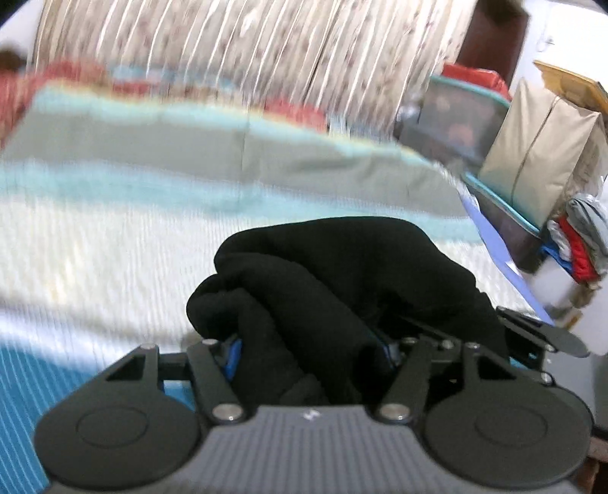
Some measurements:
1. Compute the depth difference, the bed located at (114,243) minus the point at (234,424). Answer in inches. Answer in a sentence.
The bed located at (114,243) is farther by 11.8 inches.
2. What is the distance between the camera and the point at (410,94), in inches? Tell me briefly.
About 51.9 inches.
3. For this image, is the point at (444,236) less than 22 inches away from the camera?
no
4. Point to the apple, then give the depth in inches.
This photo doesn't show any apple.
